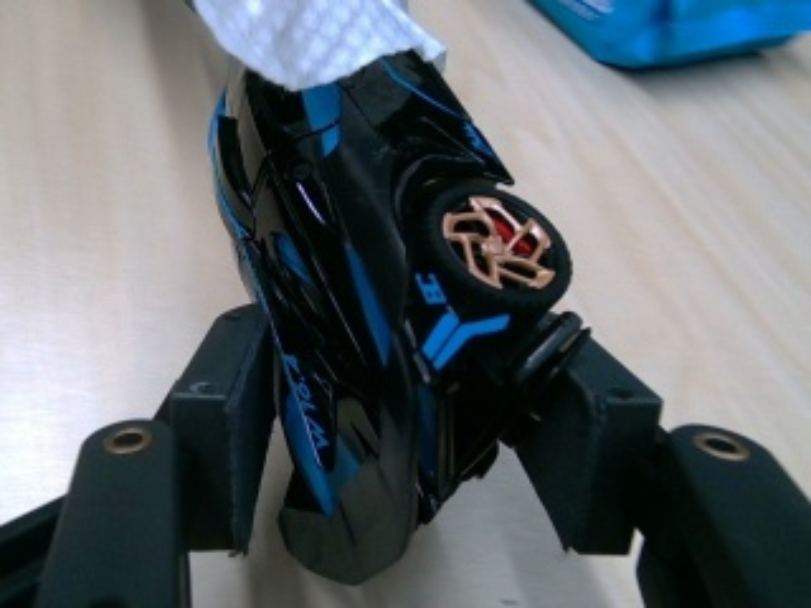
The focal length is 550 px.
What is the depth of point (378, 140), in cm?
7.6
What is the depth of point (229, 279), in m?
0.145
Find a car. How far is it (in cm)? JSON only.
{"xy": [404, 264], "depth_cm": 6.8}
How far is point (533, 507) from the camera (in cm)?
12.3
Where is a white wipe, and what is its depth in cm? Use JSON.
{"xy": [305, 41], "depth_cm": 8.3}
